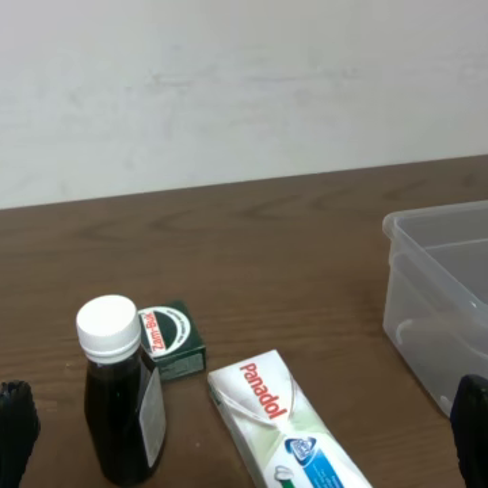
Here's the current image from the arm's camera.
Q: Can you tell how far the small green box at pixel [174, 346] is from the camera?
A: 12.3 in
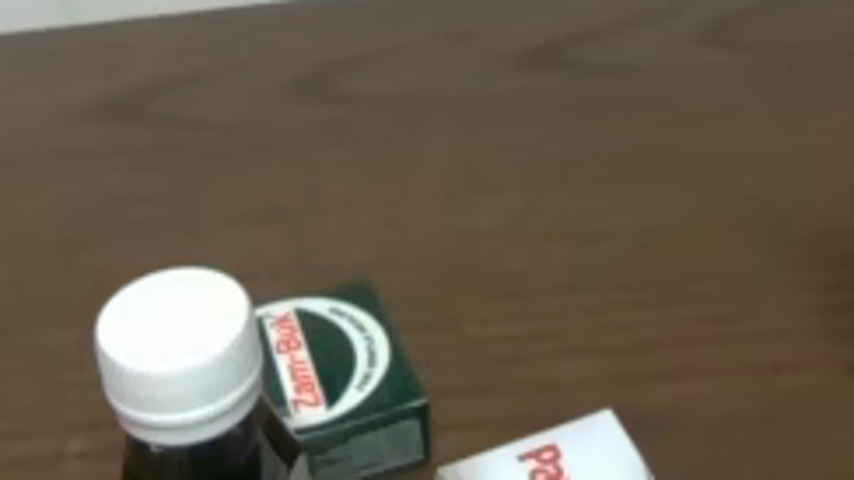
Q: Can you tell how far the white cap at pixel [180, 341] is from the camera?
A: 8.1 in
